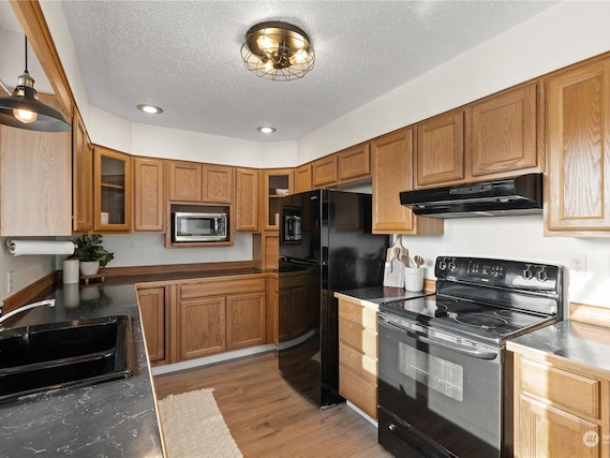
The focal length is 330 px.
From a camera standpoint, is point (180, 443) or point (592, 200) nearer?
point (592, 200)

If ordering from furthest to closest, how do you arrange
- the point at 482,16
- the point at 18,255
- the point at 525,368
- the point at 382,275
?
the point at 382,275
the point at 18,255
the point at 482,16
the point at 525,368

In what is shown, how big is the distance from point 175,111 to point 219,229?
127 cm

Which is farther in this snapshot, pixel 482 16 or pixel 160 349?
pixel 160 349

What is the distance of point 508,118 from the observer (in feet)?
5.61

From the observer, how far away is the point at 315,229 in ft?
8.47

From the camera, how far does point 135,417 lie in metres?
0.87

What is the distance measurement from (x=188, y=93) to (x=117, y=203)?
1.30m

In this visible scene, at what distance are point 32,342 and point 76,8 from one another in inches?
63.5

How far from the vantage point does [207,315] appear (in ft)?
11.1

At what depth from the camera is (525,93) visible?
5.40 feet

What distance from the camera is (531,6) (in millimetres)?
1561

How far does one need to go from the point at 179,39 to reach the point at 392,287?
2204mm

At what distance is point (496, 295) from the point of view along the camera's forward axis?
1958 millimetres

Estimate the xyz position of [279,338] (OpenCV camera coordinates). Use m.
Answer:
(-0.24, 1.05, 3.18)

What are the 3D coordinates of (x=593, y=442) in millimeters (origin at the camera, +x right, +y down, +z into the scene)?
(1036, 766, 1138)

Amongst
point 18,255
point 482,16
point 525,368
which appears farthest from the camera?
point 18,255

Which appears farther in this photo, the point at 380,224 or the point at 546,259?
the point at 380,224

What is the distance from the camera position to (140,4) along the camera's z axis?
1629mm

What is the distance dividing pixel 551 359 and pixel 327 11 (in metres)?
1.84

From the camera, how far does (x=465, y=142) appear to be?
1.92 m

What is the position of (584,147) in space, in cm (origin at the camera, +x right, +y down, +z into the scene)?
(124, -36, 141)

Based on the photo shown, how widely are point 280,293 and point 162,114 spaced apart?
1996 millimetres
